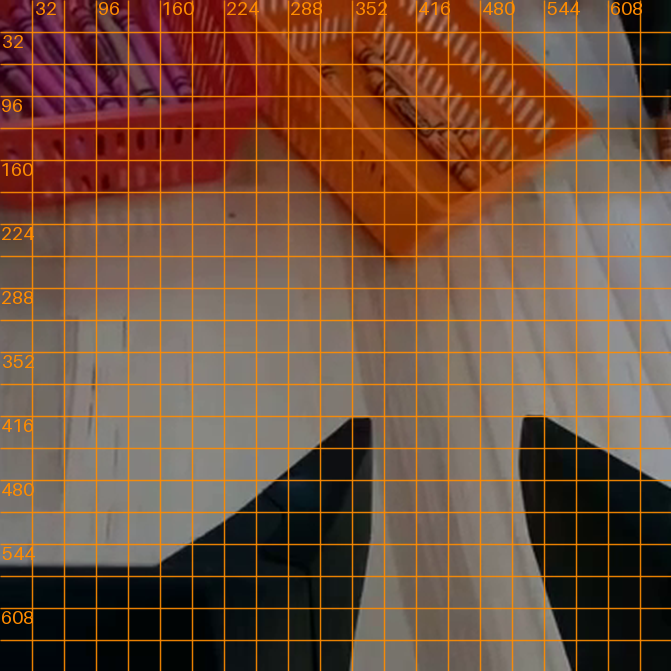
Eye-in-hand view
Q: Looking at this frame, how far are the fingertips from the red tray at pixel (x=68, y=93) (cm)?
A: Roughly 24 cm
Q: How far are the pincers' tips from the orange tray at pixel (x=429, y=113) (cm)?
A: Roughly 25 cm
